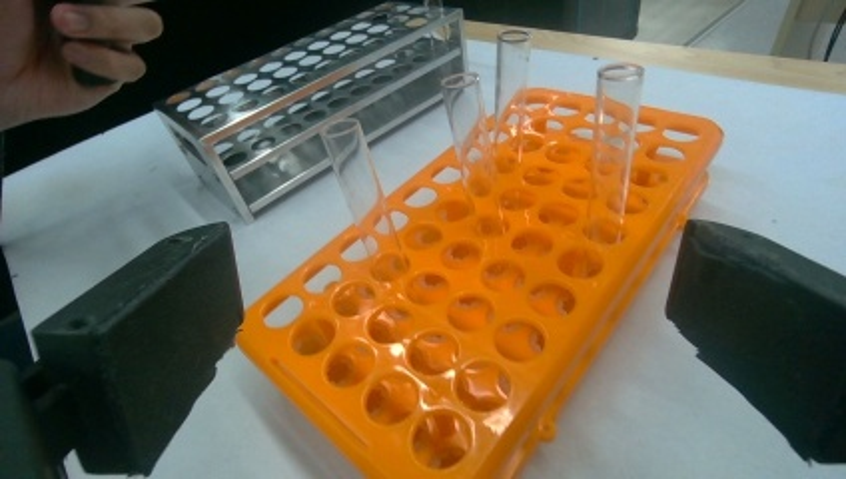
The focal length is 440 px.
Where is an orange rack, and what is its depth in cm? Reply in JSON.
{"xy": [429, 364], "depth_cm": 16.0}
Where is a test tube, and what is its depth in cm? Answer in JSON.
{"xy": [617, 74], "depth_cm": 14.9}
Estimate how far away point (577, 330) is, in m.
0.156
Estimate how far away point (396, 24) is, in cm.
36.7
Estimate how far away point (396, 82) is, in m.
0.357
